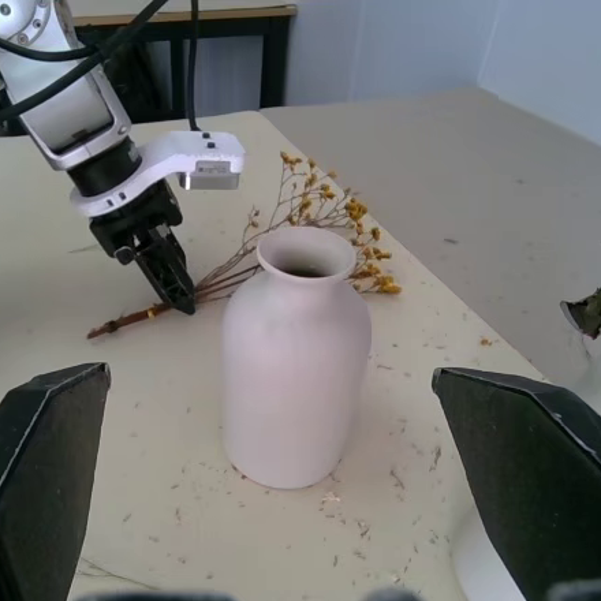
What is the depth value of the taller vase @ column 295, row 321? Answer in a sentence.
The distance from the camera to the taller vase @ column 295, row 321 is 24.1 centimeters.
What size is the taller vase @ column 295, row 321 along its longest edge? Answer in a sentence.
In the real world, the longest dimension of the taller vase @ column 295, row 321 is about 14.4 centimeters.
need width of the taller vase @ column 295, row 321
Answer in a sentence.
To fit around the taller vase @ column 295, row 321, the fingers should spread 7.0 centimeters.
